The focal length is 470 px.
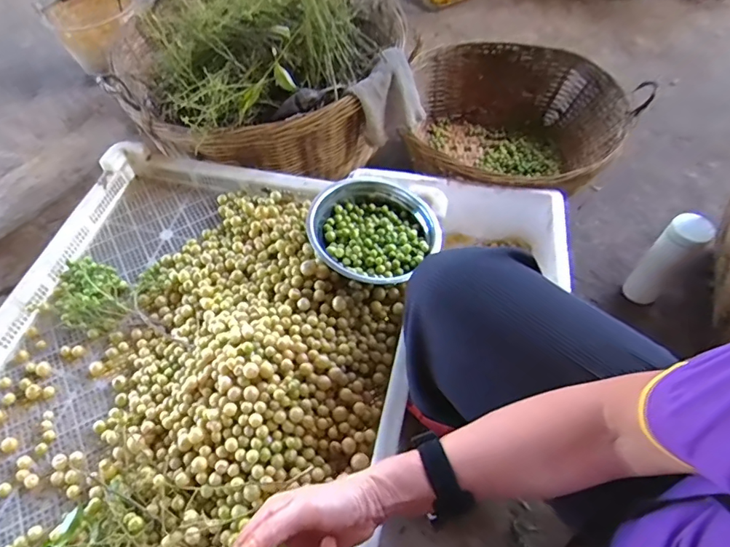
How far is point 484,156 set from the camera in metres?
1.168

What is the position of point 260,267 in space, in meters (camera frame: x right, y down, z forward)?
(-0.153, -0.009, 0.674)

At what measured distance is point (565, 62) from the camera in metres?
1.074

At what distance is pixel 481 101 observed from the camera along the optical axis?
4.037ft

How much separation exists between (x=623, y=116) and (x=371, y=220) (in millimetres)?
636

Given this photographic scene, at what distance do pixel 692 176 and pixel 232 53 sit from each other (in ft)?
3.187

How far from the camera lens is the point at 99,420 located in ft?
1.890

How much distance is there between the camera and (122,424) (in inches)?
22.14

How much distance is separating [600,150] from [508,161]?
0.627ft

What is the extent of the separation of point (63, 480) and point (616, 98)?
46.28 inches

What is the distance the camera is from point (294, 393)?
54.4 centimetres

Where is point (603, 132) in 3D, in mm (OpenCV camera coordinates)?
(497, -298, 1040)

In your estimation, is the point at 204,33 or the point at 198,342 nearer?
the point at 198,342

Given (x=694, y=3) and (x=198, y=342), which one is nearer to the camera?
(x=198, y=342)

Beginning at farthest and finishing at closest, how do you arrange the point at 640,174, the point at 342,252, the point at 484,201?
the point at 640,174 → the point at 484,201 → the point at 342,252

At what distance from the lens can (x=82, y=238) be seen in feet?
2.340

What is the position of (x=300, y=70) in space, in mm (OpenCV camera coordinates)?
(-110, -344, 789)

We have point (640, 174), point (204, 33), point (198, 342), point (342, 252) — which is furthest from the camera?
point (640, 174)

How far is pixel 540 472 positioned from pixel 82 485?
19.87 inches

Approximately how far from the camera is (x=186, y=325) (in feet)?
2.075

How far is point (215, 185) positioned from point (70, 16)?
41.37 inches

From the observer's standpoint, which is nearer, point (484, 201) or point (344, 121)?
point (344, 121)

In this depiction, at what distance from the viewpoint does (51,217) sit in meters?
1.081
